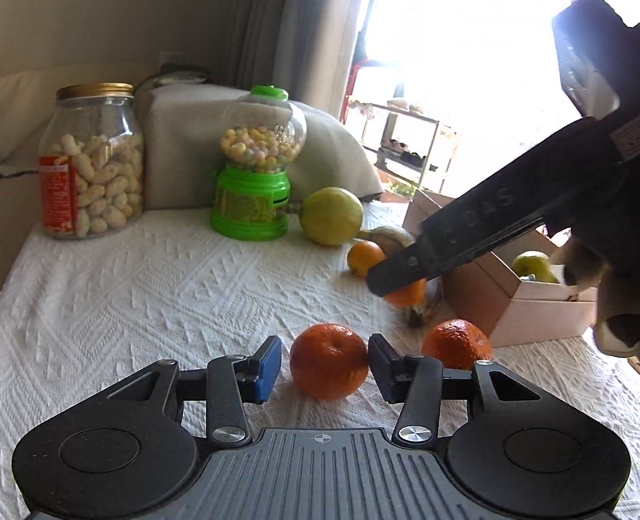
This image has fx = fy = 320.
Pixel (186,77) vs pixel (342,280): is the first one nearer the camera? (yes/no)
no
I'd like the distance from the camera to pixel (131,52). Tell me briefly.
Close to 73.8 centimetres.
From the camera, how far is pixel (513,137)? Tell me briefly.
Somewhere near 184.2 centimetres.
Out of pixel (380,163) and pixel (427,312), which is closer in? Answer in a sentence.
Pretty sure it's pixel (427,312).
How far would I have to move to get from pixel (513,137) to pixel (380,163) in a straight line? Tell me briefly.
About 117.3 centimetres apart.
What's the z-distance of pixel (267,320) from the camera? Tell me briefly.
21.3 centimetres, roughly.
